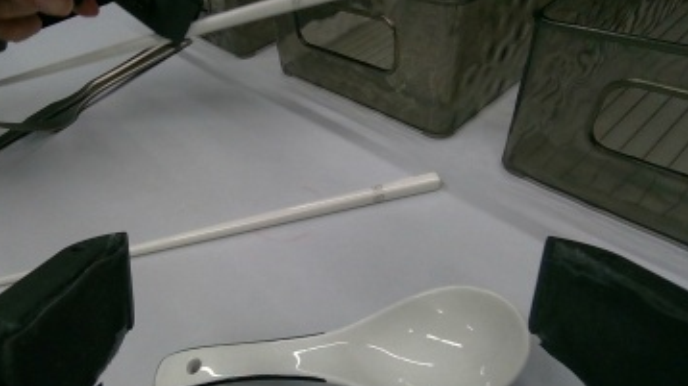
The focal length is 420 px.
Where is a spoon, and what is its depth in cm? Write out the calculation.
Pixel: (381, 354)
Opposite edges: (210, 347), (529, 347)
Size in pixels = 529 - 210 = 319 px
Physical size: about 10.9 cm
Distance from the camera = focal length * physical size / size in pixels = 420 * 10.9 / 319 = 14.4 cm
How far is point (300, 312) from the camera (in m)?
0.175
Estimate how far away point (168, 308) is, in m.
0.190
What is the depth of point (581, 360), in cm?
7.2
